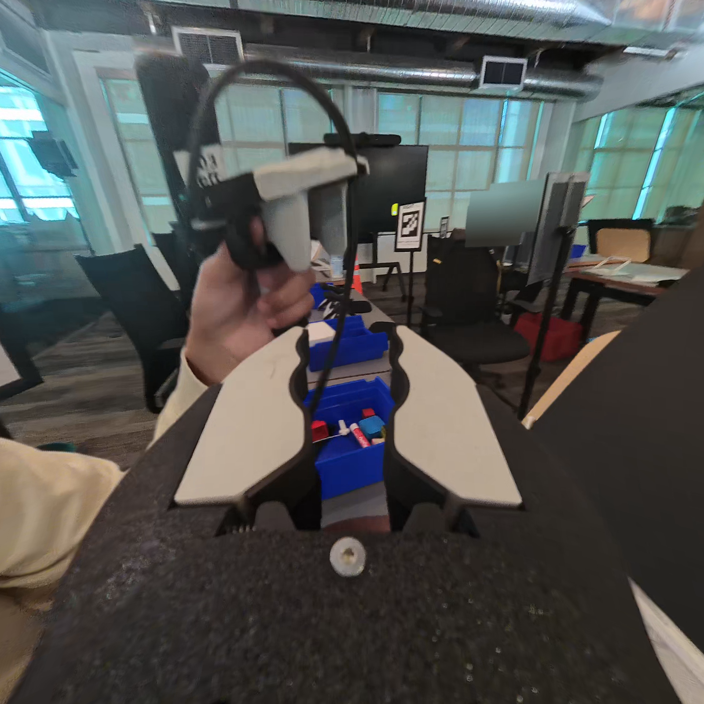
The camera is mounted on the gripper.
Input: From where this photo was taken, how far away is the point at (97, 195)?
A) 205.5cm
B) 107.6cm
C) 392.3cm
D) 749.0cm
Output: C
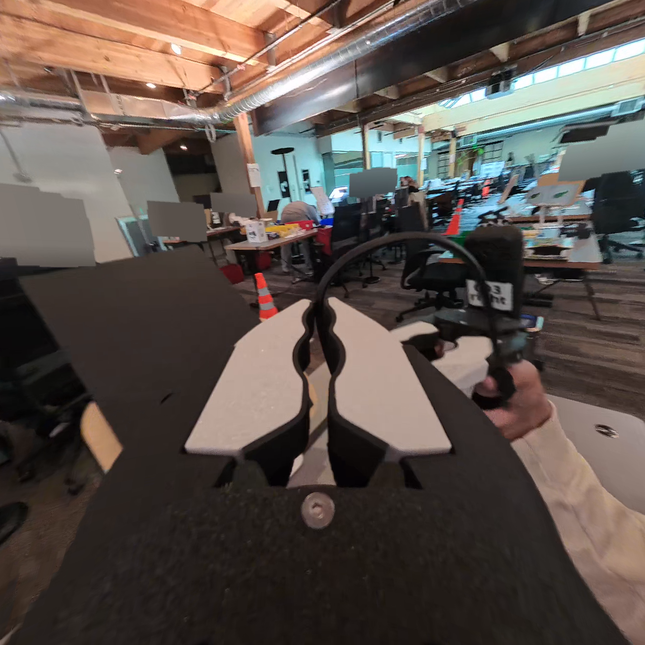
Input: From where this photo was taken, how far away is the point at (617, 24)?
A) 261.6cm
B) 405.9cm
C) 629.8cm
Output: B
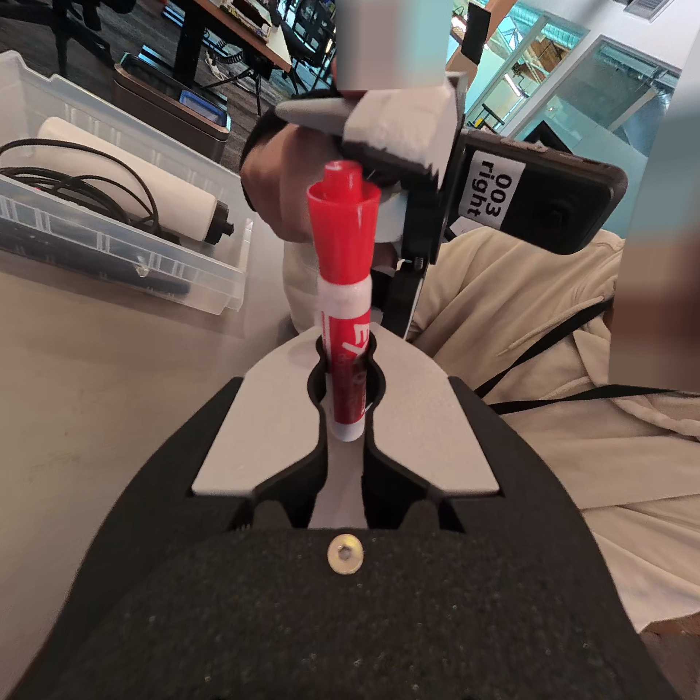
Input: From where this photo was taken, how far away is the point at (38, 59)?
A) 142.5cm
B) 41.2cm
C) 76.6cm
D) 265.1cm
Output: A
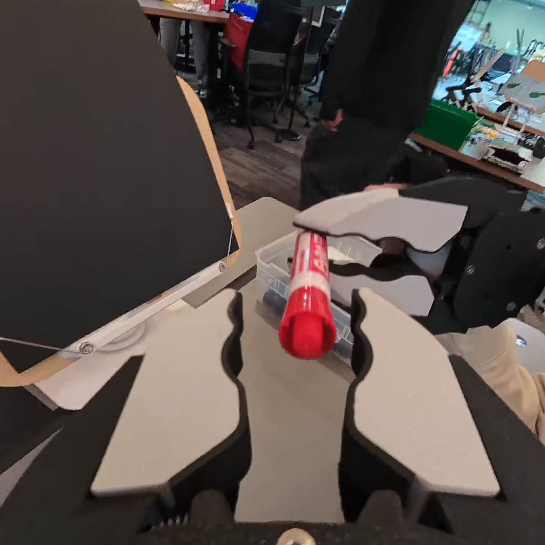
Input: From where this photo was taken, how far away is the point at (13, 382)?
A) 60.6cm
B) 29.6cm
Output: B
